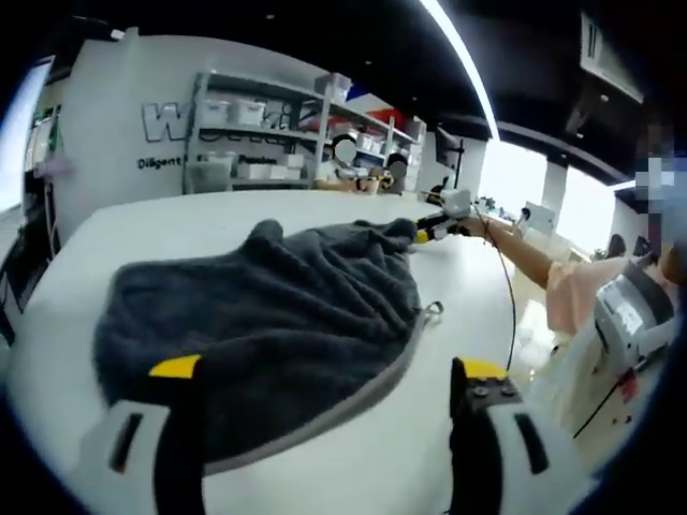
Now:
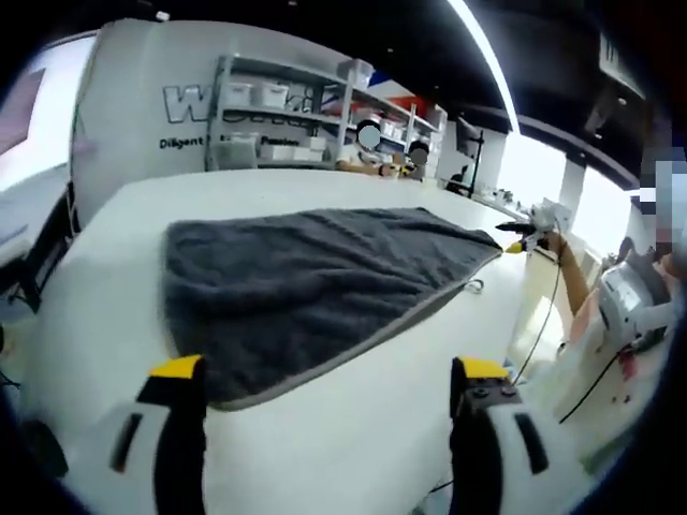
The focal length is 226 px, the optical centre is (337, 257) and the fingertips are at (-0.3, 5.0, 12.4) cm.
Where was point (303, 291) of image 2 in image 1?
[244, 359]
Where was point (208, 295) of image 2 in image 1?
[140, 363]
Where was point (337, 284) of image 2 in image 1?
[286, 352]
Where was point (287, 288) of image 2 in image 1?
[226, 354]
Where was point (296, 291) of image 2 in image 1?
[237, 359]
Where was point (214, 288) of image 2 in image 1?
[146, 353]
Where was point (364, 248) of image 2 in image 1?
[323, 292]
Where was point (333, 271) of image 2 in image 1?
[282, 333]
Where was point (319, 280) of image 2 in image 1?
[264, 345]
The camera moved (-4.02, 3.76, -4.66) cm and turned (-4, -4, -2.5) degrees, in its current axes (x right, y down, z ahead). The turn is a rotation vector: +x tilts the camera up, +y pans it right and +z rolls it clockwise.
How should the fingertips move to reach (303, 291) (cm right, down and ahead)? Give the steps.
Same point in image 1: (244, 359)
Lens distortion: too large to triangulate
Depth ≈ 21.6 cm
Right of the camera = (x - centre x) * depth / focal length = (303 - 337) * 21.6 / 226 = -3.2 cm
Down from the camera = (y - centre y) * depth / focal length = (291 - 257) * 21.6 / 226 = 3.2 cm
From the fingertips = (right, down, depth) - fingertips = (-3.2, 3.2, 21.6) - (-0.3, 5.0, 12.4) = (-2.9, -1.8, 9.2) cm
Between the fingers? no
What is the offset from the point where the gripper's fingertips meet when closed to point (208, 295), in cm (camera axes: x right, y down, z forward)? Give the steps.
Same point in image 1: (140, 363)
Lens distortion: too large to triangulate
Depth ≈ 17.8 cm
Right of the camera ≈ -11.6 cm
Down from the camera ≈ 3.4 cm
From the fingertips = (right, down, depth) - fingertips = (-11.6, 3.4, 17.8) - (-0.3, 5.0, 12.4) = (-11.3, -1.6, 5.4) cm
Between the fingers? no
